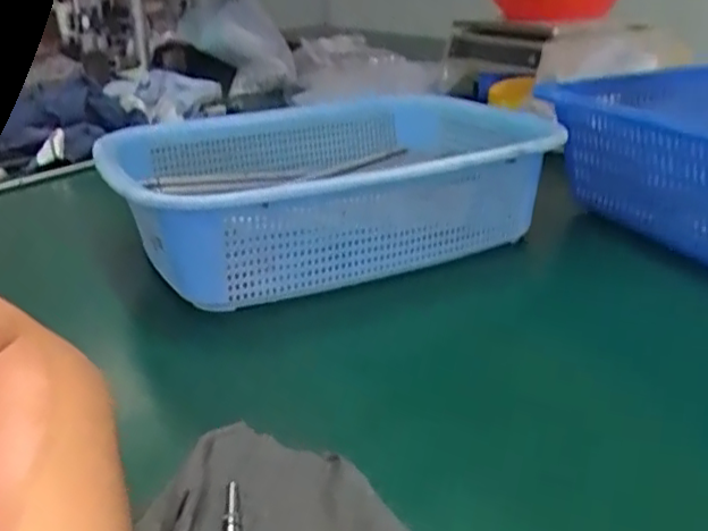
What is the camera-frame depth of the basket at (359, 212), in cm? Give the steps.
Opposite edges: (109, 187), (566, 132)
Physical span parallel to the image plane ≈ 36.5 cm
Span in the image = √((566 − 109)² + (187 − 132)²) = 460 px
Focal length ≈ 710 px
Distance = focal length × physical span / span in the image = 710 × 36.5 / 460 = 56.3 cm
